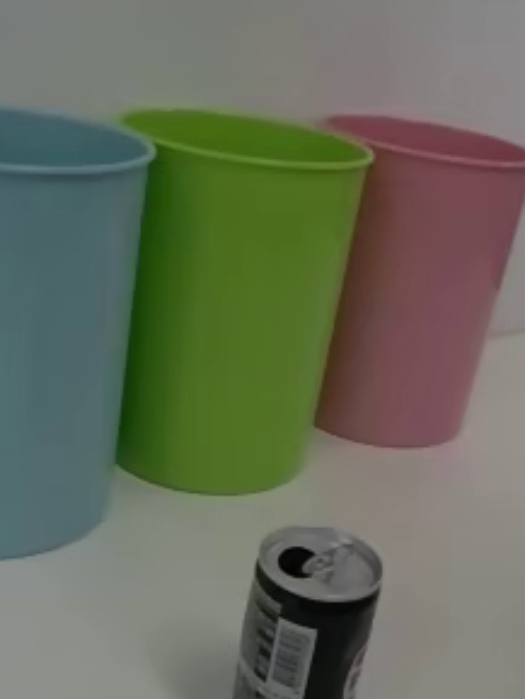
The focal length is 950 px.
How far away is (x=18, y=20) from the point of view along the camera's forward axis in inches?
22.70

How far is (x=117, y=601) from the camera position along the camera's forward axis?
0.513 m

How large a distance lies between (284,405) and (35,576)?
197 millimetres

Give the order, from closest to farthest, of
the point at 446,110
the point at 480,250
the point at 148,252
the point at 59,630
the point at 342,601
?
the point at 342,601
the point at 59,630
the point at 148,252
the point at 480,250
the point at 446,110

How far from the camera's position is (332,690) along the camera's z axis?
386 millimetres

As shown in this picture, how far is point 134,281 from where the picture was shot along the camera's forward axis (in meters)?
0.543

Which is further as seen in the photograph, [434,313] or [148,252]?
[434,313]

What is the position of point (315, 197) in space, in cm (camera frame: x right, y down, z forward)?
(3.1, -8.9, 56.6)

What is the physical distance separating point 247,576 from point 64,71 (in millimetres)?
333

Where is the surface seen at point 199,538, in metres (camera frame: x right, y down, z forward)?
(-0.039, 0.117, 0.582)

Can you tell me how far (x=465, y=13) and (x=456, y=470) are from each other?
37.3cm

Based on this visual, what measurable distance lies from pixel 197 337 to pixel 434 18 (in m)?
0.362

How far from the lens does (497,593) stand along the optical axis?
567 mm

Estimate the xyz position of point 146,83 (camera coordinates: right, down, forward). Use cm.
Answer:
(-7.7, -17.6, 64.3)

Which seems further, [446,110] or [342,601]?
[446,110]

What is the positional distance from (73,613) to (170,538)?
93 millimetres

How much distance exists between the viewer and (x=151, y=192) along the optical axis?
0.561m

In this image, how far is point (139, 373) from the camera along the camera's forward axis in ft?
2.001

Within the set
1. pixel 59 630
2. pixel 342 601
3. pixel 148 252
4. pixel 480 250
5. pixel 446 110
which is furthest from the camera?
pixel 446 110

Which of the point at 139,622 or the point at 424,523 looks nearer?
the point at 139,622

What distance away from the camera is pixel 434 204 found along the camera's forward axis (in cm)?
65.7

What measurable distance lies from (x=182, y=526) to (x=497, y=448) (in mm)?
293

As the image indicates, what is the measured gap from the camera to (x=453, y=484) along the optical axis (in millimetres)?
693
